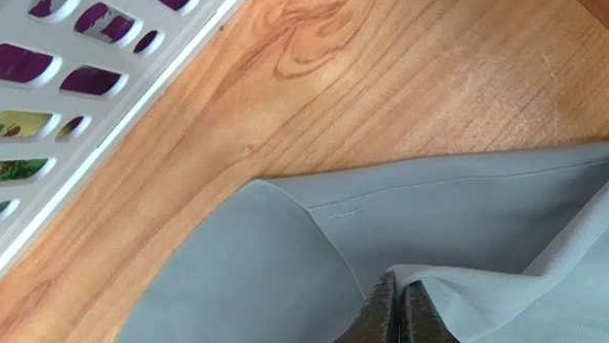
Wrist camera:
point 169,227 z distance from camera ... 178 mm
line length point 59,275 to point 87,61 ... 72 mm
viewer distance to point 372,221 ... 172 mm
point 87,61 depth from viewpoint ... 131 mm
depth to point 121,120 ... 171 mm
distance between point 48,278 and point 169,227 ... 34 mm
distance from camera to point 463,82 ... 169 mm
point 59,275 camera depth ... 181 mm
